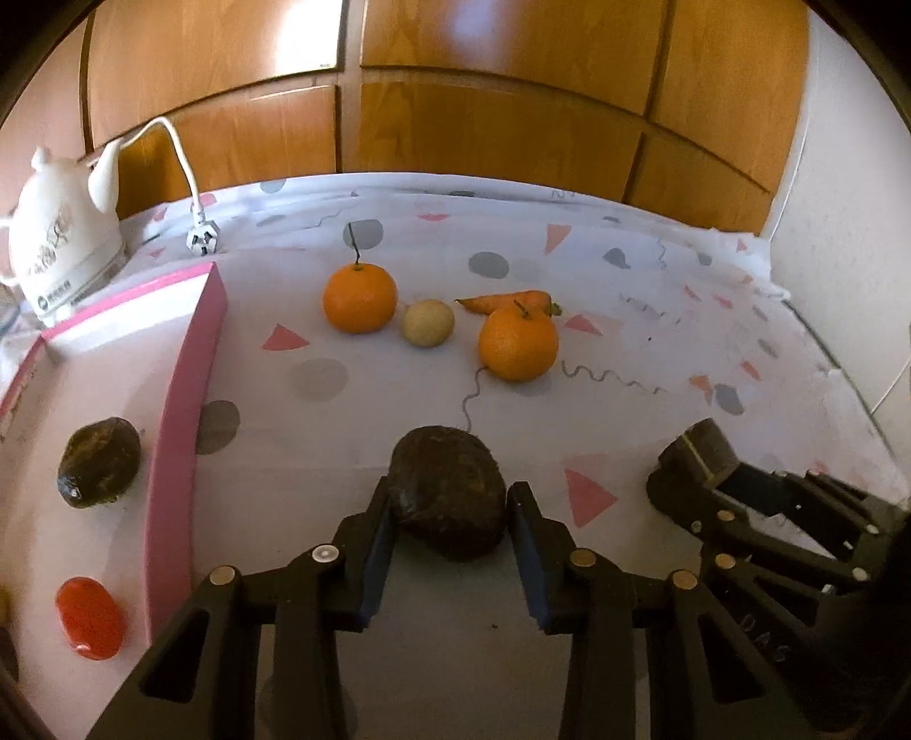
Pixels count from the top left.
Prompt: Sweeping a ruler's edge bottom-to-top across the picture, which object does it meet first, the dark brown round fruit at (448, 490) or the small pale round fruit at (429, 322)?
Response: The dark brown round fruit

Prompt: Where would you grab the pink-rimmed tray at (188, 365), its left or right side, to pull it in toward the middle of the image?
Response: Right

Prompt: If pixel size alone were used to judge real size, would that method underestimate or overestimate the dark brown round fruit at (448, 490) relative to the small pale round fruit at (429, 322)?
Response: Overestimate

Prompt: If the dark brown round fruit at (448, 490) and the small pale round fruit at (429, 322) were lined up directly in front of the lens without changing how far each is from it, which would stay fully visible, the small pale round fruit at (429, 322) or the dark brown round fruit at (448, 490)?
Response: The dark brown round fruit

